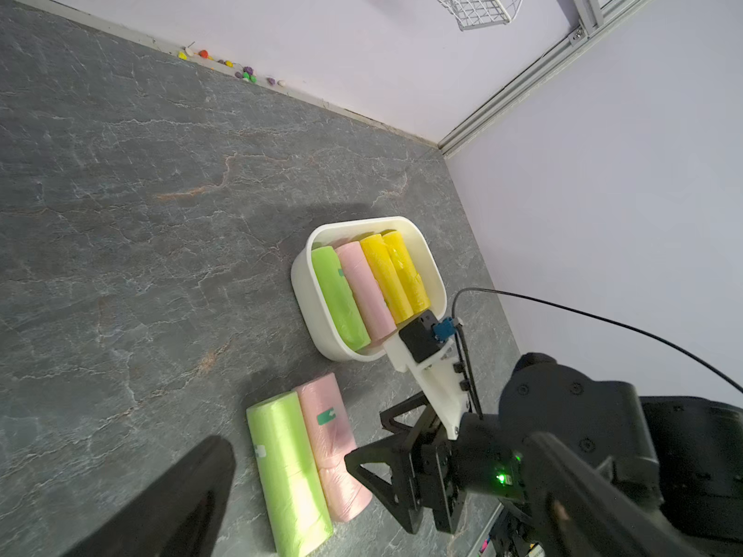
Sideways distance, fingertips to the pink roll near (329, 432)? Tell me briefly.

Estimate: 0.043 metres to the left.

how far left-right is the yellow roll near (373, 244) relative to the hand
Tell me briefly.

0.003 metres to the right or so.

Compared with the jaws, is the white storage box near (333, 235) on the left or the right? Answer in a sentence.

The answer is left.

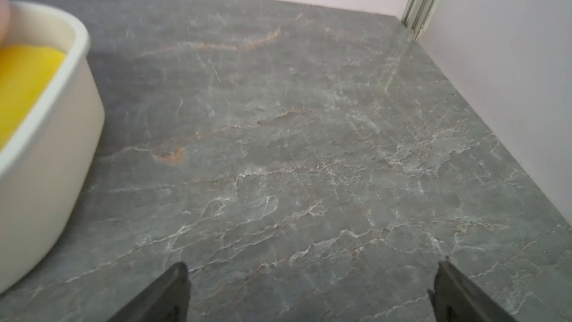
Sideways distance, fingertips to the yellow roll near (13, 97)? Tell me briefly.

Estimate: 0.162 metres to the left.

